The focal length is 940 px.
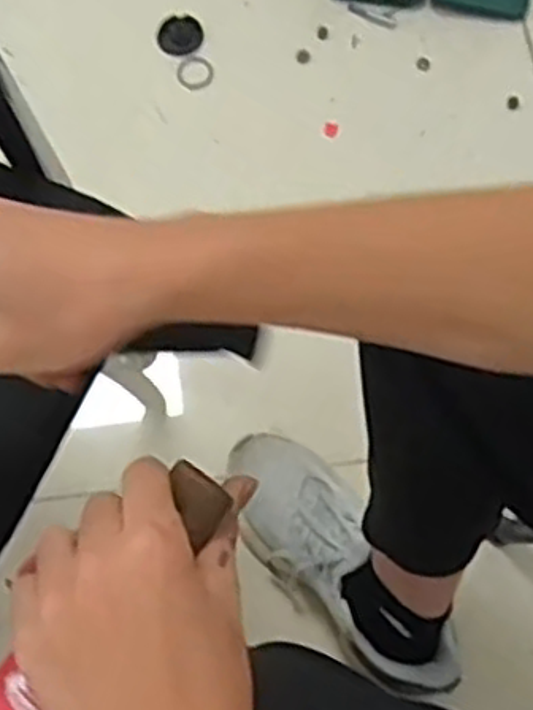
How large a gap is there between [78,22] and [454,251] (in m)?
0.851

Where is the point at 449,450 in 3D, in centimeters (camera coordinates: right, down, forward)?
(10.1, 5.3, 54.6)

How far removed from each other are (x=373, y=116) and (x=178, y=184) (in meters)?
0.241

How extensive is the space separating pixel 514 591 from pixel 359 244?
2.211 ft

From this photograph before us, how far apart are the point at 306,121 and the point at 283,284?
786 millimetres

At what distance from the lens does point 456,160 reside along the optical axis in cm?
110.9

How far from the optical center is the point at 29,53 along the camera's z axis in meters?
1.062

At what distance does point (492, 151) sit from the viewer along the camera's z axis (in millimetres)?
1107

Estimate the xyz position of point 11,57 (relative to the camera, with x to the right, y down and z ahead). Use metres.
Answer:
(-0.301, -0.352, 1.073)

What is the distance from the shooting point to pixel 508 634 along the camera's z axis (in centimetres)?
93.1

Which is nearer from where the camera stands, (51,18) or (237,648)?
(237,648)

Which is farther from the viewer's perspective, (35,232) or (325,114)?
(325,114)

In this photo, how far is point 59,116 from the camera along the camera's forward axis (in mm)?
1081

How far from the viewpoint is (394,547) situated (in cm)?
70.7

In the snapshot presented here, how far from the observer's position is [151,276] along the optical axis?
0.356 meters

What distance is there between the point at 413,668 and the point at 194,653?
0.539 m

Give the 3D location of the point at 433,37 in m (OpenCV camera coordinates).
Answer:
(0.195, -0.377, 1.132)

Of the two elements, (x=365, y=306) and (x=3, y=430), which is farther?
(x=3, y=430)

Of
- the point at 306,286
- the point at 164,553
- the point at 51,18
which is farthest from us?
the point at 51,18

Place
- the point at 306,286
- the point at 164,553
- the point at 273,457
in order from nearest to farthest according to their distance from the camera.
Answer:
the point at 164,553
the point at 306,286
the point at 273,457

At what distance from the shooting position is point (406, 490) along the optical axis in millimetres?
663

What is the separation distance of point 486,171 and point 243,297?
2.656 feet

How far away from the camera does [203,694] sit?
0.322m
